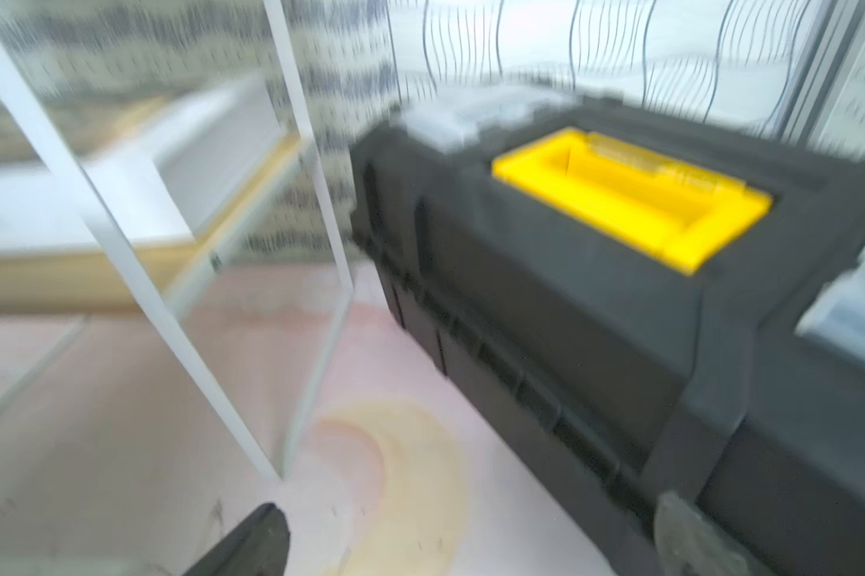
Ignoring left-right and up-down, how far ahead of the fingers along the tool axis is the black toolbox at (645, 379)?
1. 2 inches
2. 1 inch
1
Are you pointing at the black toolbox closely enough that the miss is under 1 inch?
1. No
2. Yes
1
